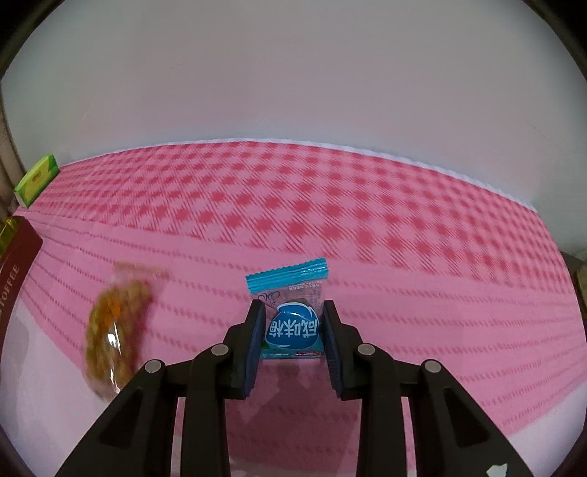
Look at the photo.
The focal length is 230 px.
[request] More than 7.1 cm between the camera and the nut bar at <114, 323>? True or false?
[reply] true
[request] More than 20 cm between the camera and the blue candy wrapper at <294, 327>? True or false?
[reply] false
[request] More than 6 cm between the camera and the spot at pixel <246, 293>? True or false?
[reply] true
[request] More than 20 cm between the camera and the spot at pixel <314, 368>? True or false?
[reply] false
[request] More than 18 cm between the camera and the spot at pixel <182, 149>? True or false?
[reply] true
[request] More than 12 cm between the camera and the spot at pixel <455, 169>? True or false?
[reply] true
